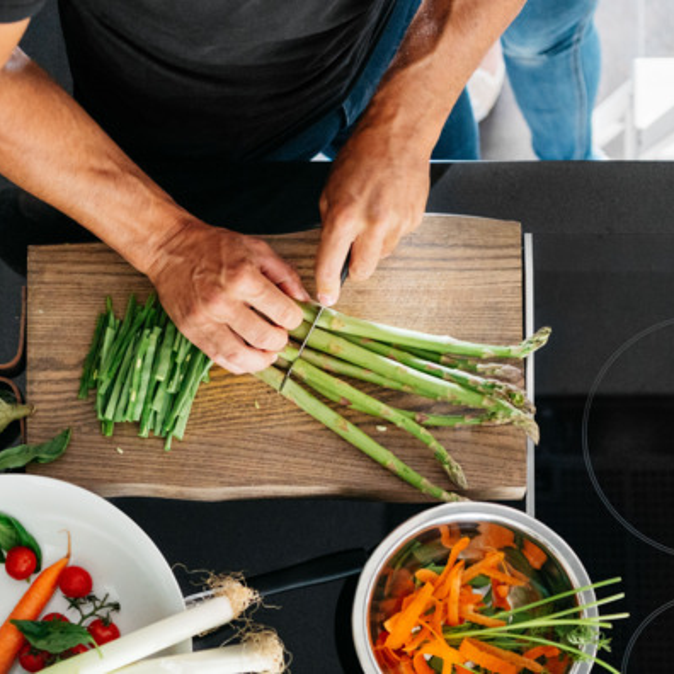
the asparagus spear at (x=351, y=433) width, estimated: 1.3 cm.
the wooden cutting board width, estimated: 21.0 cm.
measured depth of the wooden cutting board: 102.3 cm.
